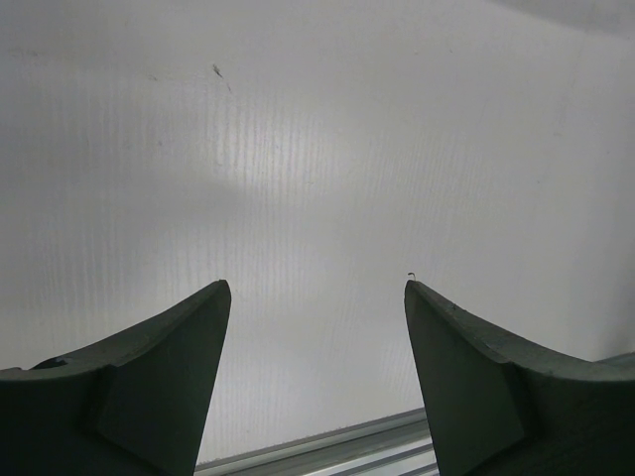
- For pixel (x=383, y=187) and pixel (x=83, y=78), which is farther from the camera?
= pixel (x=383, y=187)
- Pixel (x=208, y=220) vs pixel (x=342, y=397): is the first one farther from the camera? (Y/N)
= N.
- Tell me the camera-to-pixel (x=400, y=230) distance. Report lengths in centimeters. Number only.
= 29.6
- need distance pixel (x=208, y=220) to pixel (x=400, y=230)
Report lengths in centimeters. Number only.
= 14.3
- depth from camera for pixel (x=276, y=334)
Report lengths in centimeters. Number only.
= 27.7
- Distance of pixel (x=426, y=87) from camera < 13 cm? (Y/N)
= N.
